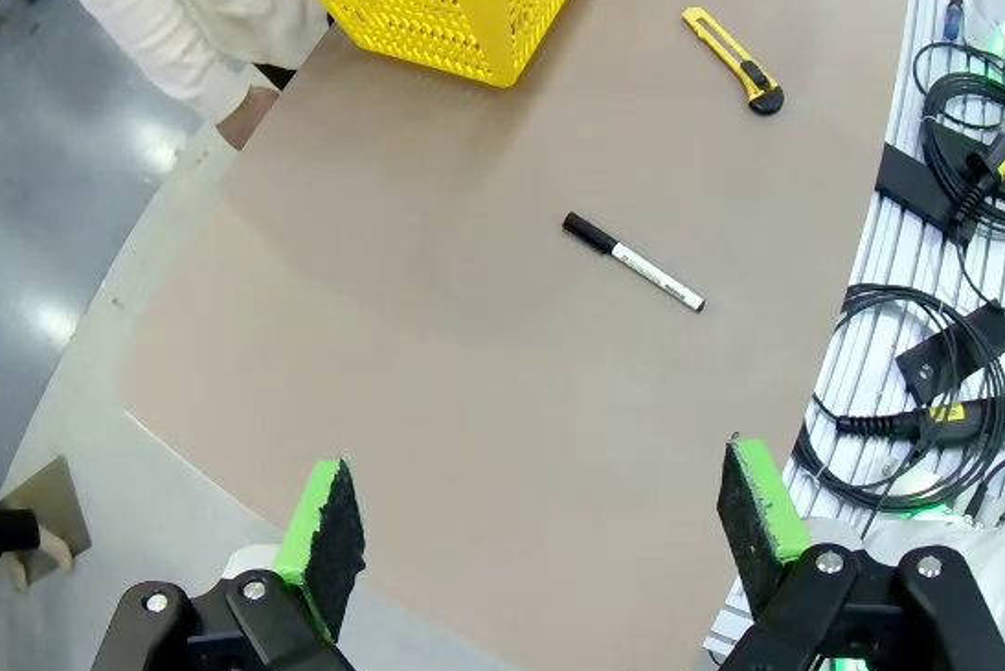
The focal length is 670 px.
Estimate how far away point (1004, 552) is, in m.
0.318
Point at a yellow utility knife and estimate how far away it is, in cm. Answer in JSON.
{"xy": [765, 94], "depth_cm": 57.8}
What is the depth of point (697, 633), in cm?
42.6
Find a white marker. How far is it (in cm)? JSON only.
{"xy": [601, 241], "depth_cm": 54.9}
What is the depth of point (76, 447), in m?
1.514
